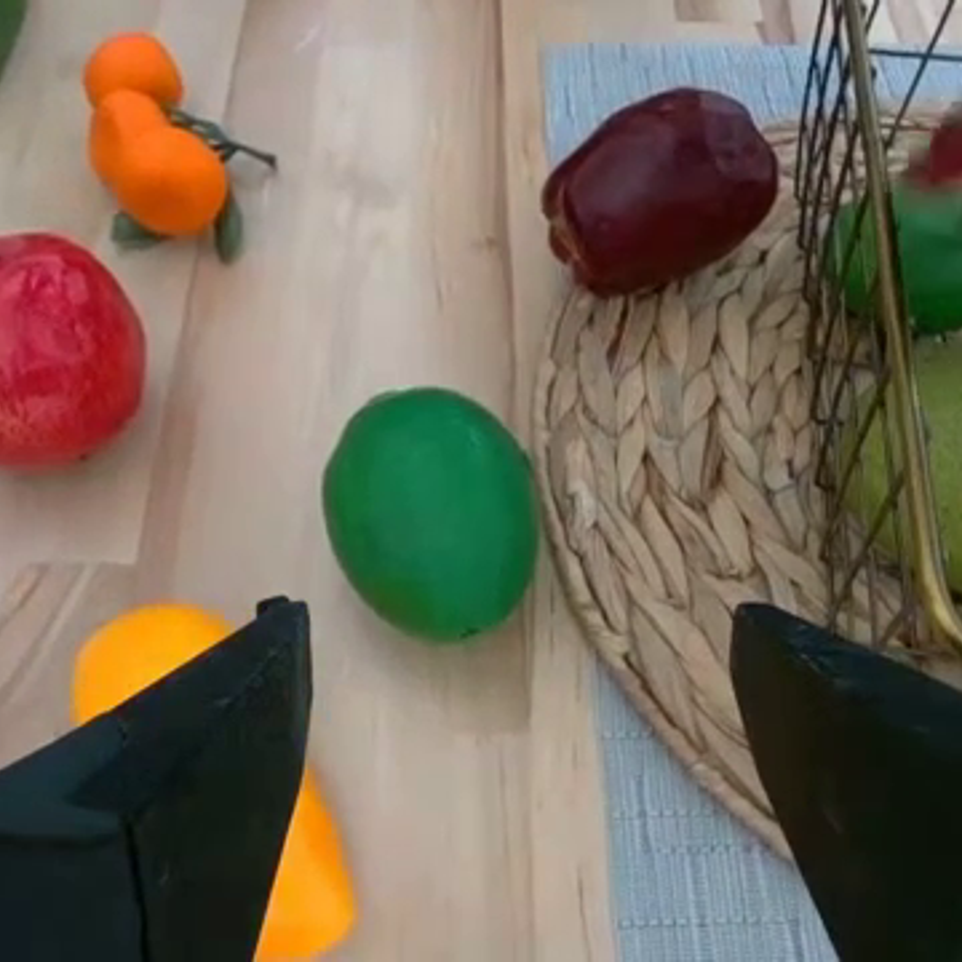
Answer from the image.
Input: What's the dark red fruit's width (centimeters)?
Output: 8.4
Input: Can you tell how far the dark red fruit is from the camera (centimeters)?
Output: 31.1
